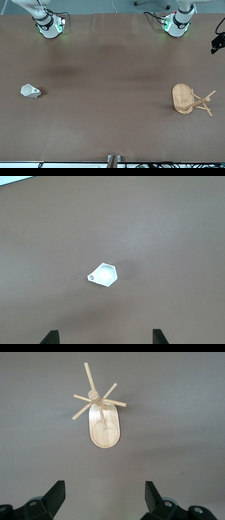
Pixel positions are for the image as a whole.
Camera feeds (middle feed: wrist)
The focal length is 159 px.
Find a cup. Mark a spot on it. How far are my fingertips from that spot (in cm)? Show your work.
Where the fingertips would meet: pixel (106, 332), depth: about 16.4 cm
Cup: pixel (102, 275), depth: about 62.6 cm
Forward = object depth - fingertip depth = 62.6 - 16.4 = 46.2 cm
Right of the fingertips: about -4.2 cm
Down from the fingertips: about -5.8 cm
Distance = sqrt(forward^2 + right^2 + down^2) = sqrt(46.2^2 + (-4.2)^2 + (-5.8)^2) = 46.8 cm
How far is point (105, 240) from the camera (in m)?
0.657
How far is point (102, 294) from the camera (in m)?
0.681
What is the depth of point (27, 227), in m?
0.656
